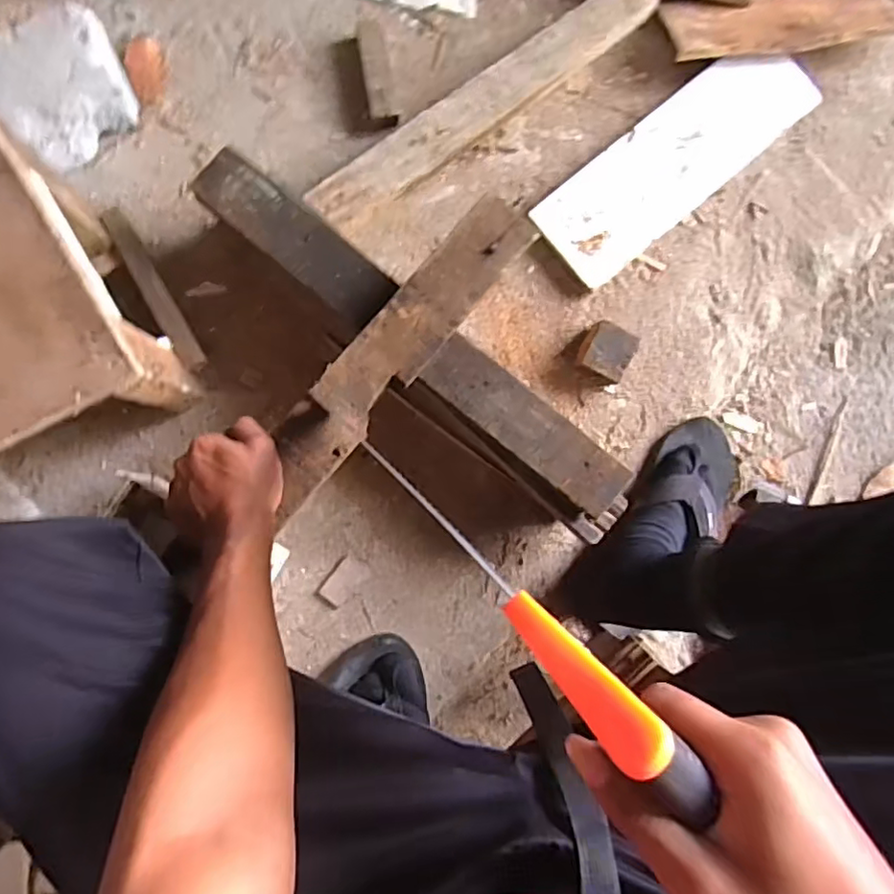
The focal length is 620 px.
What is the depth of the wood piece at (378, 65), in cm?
70.4
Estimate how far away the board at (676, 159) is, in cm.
75.4
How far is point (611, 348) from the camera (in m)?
0.697
